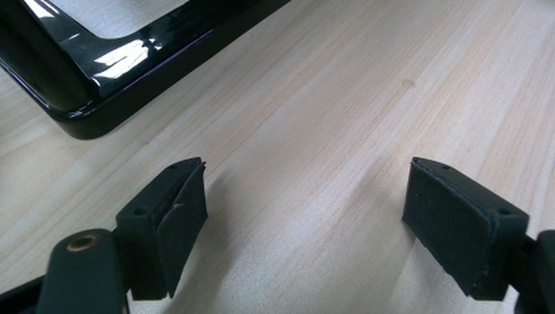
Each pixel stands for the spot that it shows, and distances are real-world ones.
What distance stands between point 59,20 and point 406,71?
0.172 meters

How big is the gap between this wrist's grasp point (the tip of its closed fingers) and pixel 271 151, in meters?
0.016

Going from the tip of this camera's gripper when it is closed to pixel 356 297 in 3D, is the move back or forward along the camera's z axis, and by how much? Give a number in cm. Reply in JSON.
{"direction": "back", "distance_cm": 2.2}

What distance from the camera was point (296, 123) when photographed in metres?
0.124

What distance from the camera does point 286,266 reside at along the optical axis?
96mm

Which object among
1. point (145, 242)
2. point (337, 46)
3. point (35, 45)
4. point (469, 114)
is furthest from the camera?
point (337, 46)

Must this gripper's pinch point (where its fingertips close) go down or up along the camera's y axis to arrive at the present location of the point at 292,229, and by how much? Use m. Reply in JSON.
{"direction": "down", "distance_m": 0.020}

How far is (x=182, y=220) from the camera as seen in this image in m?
0.074

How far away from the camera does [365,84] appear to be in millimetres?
135

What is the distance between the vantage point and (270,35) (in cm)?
15.1

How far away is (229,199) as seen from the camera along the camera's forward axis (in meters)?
0.107

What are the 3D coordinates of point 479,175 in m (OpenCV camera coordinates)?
(0.080, 0.008, 0.111)

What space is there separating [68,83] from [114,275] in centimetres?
8.5

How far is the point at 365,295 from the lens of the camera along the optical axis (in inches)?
3.59

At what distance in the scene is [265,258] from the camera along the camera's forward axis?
0.097 m

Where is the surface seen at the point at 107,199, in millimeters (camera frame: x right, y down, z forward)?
(-64, 16, 107)

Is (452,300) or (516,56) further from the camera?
(516,56)

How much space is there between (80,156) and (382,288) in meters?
0.125

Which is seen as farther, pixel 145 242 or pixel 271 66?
pixel 271 66

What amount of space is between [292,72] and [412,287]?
0.103 metres

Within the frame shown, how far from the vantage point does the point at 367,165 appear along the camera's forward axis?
0.114 m

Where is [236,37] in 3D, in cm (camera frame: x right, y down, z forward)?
(-2.1, -6.3, 14.9)

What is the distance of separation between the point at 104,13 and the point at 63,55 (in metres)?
0.078

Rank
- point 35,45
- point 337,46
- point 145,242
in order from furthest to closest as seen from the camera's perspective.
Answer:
point 337,46 > point 35,45 > point 145,242

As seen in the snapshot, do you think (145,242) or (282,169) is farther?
(282,169)

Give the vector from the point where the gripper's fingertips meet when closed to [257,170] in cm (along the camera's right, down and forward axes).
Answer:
(-1.8, -0.1, 0.0)

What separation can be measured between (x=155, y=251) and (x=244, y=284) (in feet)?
0.133
